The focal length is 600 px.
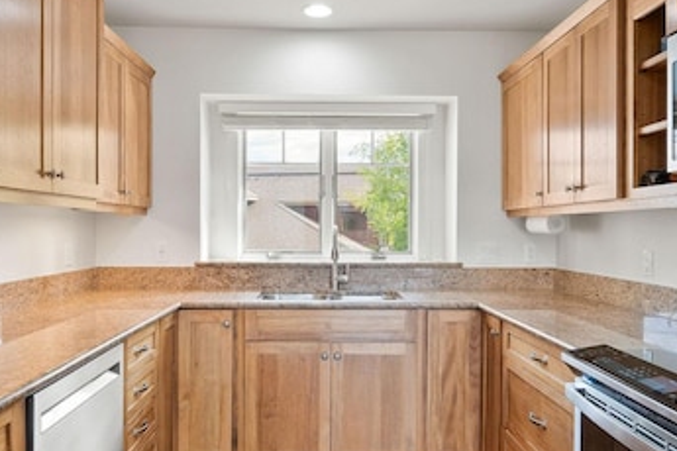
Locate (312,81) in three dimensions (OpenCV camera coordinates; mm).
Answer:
(-149, -839, 3511)

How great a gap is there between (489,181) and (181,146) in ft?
5.97

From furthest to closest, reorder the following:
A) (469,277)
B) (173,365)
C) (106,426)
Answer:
(469,277) > (173,365) > (106,426)

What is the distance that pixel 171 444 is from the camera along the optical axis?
2.86 meters

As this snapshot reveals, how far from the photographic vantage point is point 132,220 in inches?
137

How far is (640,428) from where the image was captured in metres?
1.44

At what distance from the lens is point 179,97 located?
11.4 ft

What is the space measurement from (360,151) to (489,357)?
153 centimetres

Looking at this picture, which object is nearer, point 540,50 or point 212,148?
point 540,50

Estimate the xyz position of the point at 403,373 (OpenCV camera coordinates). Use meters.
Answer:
(0.32, 0.74, 2.98)

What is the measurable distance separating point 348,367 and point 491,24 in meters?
2.07

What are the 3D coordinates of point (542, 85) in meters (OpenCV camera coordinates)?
(0.99, -0.68, 2.94)

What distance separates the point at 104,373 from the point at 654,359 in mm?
1692

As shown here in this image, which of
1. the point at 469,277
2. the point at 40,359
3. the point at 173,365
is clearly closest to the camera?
the point at 40,359

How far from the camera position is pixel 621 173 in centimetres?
220

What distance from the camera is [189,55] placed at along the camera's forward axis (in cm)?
347

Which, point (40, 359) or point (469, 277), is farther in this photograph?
point (469, 277)

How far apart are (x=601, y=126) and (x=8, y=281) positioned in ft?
8.18

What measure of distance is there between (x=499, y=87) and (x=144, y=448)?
2.69 metres

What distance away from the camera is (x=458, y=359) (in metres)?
2.98

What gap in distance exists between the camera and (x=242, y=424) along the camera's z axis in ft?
9.64

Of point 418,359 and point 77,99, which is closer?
point 77,99

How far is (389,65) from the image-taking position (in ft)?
11.6
